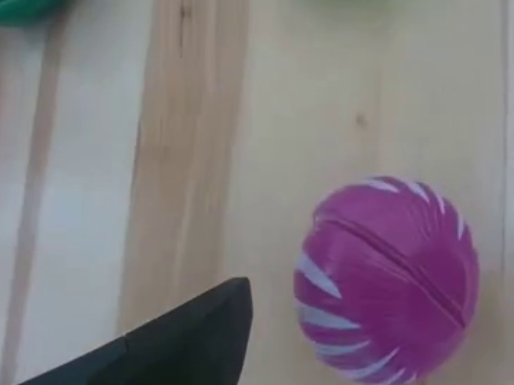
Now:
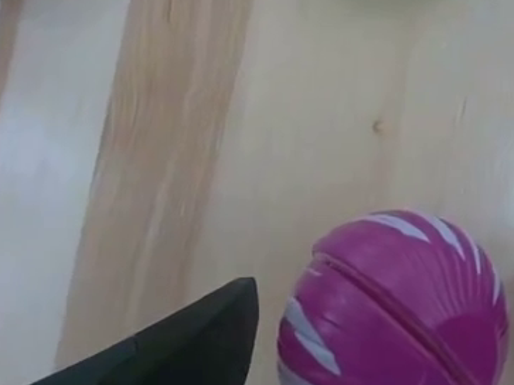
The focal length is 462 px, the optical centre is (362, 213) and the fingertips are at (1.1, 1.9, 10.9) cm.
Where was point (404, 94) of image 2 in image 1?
[380, 91]
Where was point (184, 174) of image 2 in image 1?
[206, 181]
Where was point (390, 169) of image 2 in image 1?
[374, 154]
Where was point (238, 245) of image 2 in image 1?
[256, 236]
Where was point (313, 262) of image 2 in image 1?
[314, 224]
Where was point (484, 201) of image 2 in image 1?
[455, 173]
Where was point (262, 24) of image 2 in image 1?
[258, 46]
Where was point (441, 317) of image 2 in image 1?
[416, 248]
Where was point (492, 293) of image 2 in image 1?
[456, 230]
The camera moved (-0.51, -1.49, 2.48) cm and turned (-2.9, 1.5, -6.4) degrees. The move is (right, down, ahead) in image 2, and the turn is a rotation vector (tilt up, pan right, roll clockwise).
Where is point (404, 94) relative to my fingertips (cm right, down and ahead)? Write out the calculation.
Same point in image 1: (380, 91)
Lens distortion: small
Without the rotation = (380, 91) rotated by (2.9, -1.5, 6.4) degrees = (383, 68)
Parallax in y = 68 - 94 = -26 px
Pixels from centre = 68 - 213 = -145 px
Depth = (focal length * move down - pixels from centre * move ahead) / parallax = (462 * (-1.49) - (-145) * 2.48) / (-26) = (-688.38 - (-359.6)) / (-26) = -328.78 / (-26) = 12.6 cm
Right of the camera = (x - centre x) * depth / focal length = (404 - 362) * 12.6 / 462 = 1.1 cm
Down from the camera = (y - centre y) * depth / focal length = (94 - 213) * 12.6 / 462 = -3.2 cm
From the fingertips = (right, down, depth) - fingertips = (1.1, -3.2, 12.6) - (1.1, 1.9, 10.9) = (0.0, -5.1, 1.7) cm
Between the fingers? no
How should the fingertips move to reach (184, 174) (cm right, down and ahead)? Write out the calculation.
Same point in image 1: (206, 181)
Lens distortion: small
Without the rotation = (206, 181) rotated by (2.9, -1.5, 6.4) degrees = (197, 139)
Parallax in y = 139 - 174 = -35 px
Pixels from centre = 139 - 213 = -74 px
Depth = (focal length * move down - pixels from centre * move ahead) / parallax = (462 * (-1.49) - (-74) * 2.48) / (-35) = (-688.38 - (-183.52)) / (-35) = -504.86 / (-35) = 14.4 cm
Right of the camera = (x - centre x) * depth / focal length = (184 - 362) * 14.4 / 462 = -5.5 cm
Down from the camera = (y - centre y) * depth / focal length = (174 - 213) * 14.4 / 462 = -1.2 cm
From the fingertips = (right, down, depth) - fingertips = (-5.5, -1.2, 14.4) - (1.1, 1.9, 10.9) = (-6.6, -3.1, 3.5) cm
Between the fingers? no
